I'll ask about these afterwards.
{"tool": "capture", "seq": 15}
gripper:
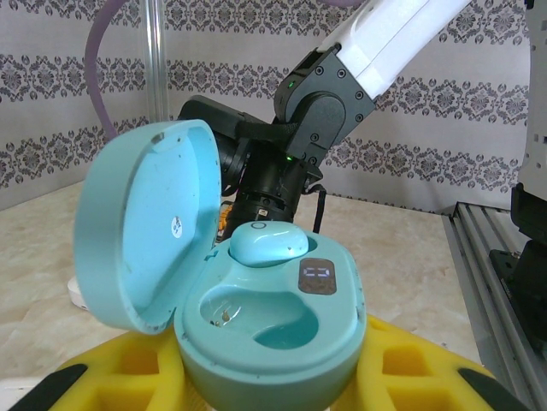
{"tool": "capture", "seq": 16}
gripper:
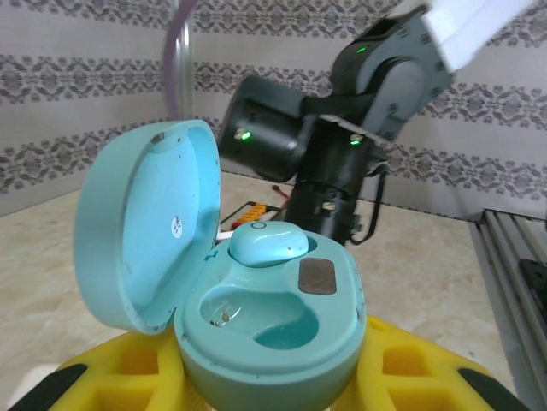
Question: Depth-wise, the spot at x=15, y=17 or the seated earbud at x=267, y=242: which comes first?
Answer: the seated earbud at x=267, y=242

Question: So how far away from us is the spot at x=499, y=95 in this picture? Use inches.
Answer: 24.1 inches

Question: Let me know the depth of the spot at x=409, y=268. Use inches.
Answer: 18.5 inches

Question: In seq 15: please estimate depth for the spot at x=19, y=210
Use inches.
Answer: 22.0 inches

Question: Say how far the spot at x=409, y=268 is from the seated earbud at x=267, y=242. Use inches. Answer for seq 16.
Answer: 17.3 inches

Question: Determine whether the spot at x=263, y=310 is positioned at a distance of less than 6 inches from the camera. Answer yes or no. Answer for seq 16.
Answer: yes

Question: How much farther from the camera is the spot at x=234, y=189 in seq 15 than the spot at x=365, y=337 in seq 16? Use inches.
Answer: 8.9 inches

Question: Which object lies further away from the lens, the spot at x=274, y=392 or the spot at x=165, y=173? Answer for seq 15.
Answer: the spot at x=165, y=173

